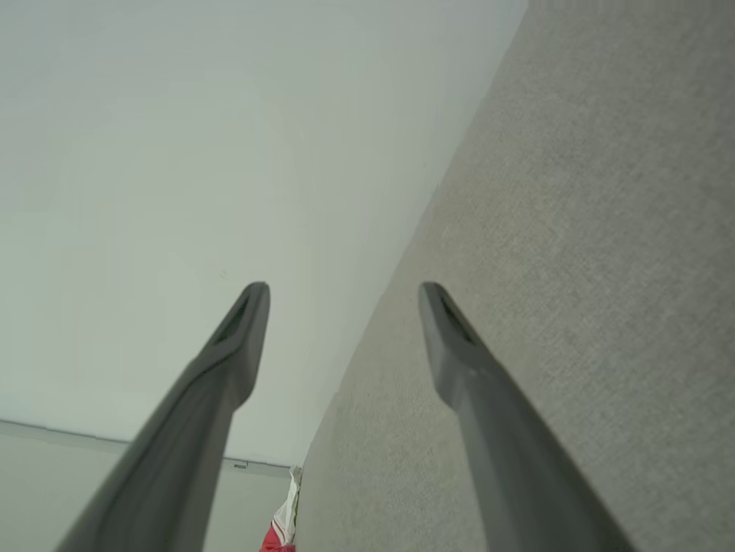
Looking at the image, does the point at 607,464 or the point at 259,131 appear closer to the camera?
the point at 607,464

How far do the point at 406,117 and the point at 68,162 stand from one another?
557 millimetres

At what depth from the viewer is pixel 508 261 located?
0.253 metres

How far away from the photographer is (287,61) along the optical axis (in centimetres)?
51.1

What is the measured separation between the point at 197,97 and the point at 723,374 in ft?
2.054

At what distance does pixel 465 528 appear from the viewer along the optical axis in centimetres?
22.8

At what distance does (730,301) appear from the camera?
135 mm

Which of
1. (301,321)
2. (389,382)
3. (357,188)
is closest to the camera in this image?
(389,382)

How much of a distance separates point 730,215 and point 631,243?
0.122ft

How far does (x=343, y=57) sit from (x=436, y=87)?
140mm

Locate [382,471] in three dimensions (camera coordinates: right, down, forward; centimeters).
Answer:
(1.4, 18.3, 35.0)

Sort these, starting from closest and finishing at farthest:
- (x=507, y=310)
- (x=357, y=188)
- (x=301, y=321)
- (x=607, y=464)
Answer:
1. (x=607, y=464)
2. (x=507, y=310)
3. (x=357, y=188)
4. (x=301, y=321)

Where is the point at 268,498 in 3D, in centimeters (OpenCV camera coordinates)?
(-28.1, 63.1, 102.9)

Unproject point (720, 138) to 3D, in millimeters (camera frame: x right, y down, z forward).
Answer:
(140, -55, 150)

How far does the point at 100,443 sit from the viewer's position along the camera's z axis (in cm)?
95.8

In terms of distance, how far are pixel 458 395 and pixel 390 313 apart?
1.226 ft

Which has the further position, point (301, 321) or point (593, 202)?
point (301, 321)

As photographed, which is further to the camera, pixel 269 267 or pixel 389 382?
pixel 269 267

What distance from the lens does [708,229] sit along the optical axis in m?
0.147

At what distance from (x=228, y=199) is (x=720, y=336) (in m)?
0.627

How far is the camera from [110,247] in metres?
0.664

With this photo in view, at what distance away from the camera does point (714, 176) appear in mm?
149

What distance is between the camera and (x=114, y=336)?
0.787 m
